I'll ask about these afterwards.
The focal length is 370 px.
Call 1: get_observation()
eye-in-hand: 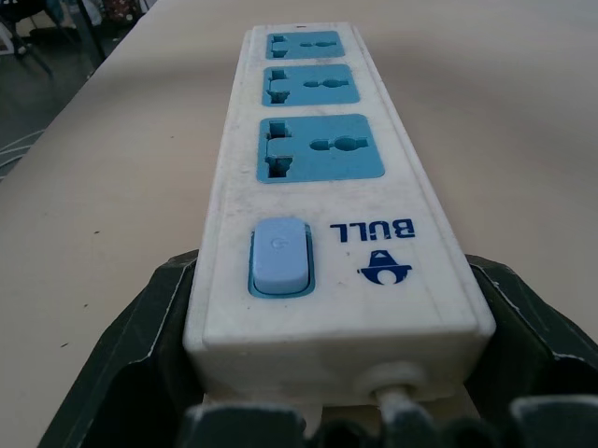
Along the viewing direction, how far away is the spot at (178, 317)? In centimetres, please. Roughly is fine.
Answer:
7 cm
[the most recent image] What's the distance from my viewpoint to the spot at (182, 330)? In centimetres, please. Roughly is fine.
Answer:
7 cm
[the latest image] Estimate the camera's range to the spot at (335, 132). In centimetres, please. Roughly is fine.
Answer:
11 cm
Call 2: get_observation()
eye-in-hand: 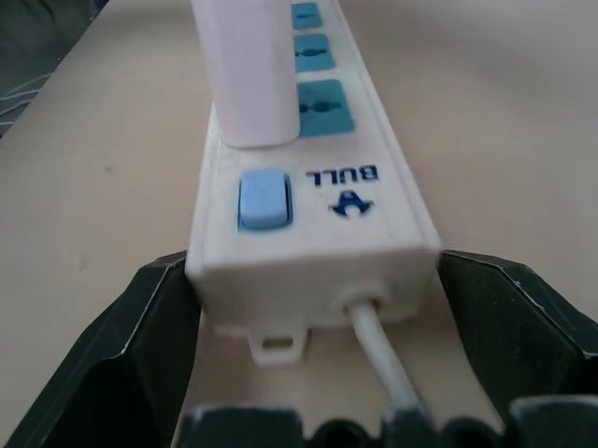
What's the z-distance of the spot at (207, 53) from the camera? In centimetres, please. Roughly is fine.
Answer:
9 cm
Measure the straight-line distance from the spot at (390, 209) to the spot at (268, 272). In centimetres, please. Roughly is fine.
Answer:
3 cm
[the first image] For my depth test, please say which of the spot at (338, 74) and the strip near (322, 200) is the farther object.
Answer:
the spot at (338, 74)
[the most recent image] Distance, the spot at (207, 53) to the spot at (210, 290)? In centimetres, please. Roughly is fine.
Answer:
6 cm
